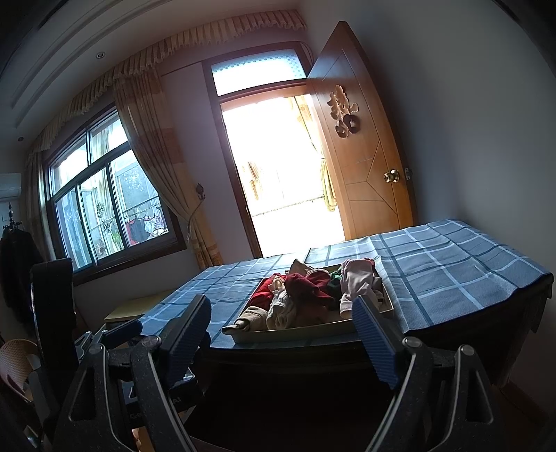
Prompt: How far does the shallow tan tray at (298, 332) lie from the point of view of this shot, in m? Digits only.
Response: 0.35

Prompt: Checking: how far is the spot at (173, 93) from my camera right now, in m? Digits only.
Response: 1.33

Prompt: Estimate the real-world distance between the blue checked tablecloth at (451, 264) and the spot at (129, 272). Report lengths in m. Digits only.
Response: 2.19

Prompt: Is the spot at (145, 189) more distant from the camera than 4 metres?
Response: No.

Prompt: How far away does the blue checked tablecloth at (451, 264) sit from the point where this was shot, in m? Digits only.
Response: 0.40

